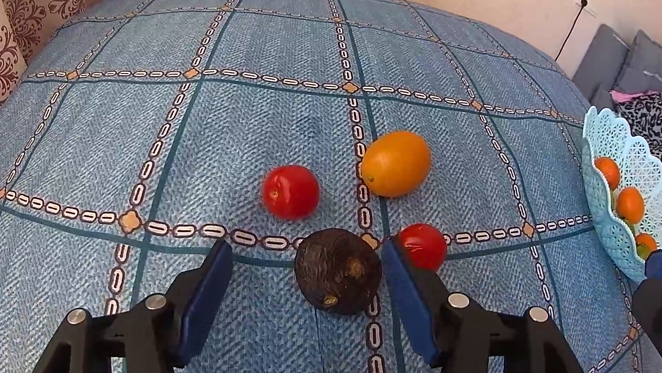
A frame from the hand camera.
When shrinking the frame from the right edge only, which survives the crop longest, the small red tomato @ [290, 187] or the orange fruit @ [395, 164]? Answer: The small red tomato
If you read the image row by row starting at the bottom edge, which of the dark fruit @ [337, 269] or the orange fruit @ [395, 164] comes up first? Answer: The dark fruit
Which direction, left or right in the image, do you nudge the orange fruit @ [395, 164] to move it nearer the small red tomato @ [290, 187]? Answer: Left
